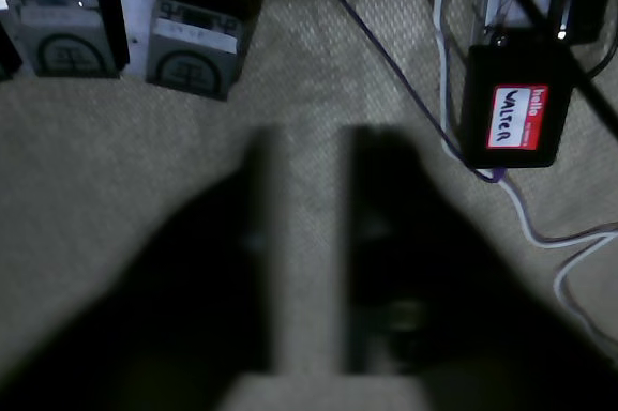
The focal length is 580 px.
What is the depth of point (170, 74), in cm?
60.8
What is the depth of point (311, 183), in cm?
71.4
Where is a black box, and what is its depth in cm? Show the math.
Position in the image: (517, 106)
Endpoints: (463, 103), (568, 103)
Size in the image = 568 − 463 = 105 px
Physical size ≈ 10.2 cm
Distance = focal length × physical size ÷ size in the image = 580 × 10.2 ÷ 105 = 56.3 cm
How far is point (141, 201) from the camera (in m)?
0.737
